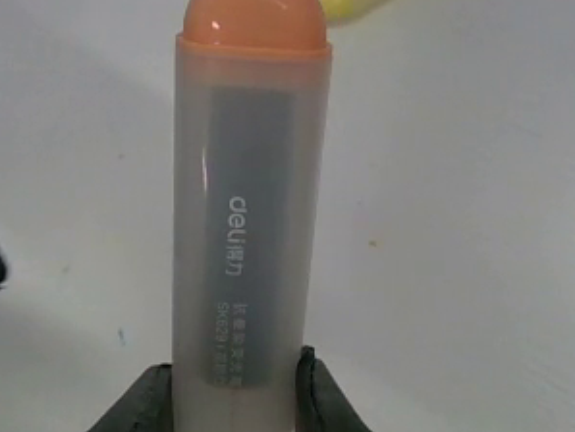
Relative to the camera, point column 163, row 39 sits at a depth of 12 in.
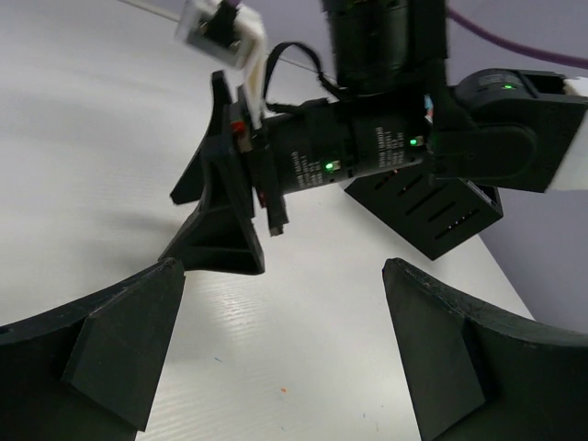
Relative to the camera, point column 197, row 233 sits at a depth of 9 in.
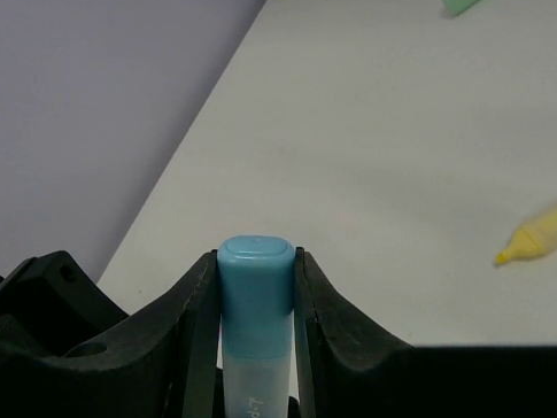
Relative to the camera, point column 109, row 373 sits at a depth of 2 in.
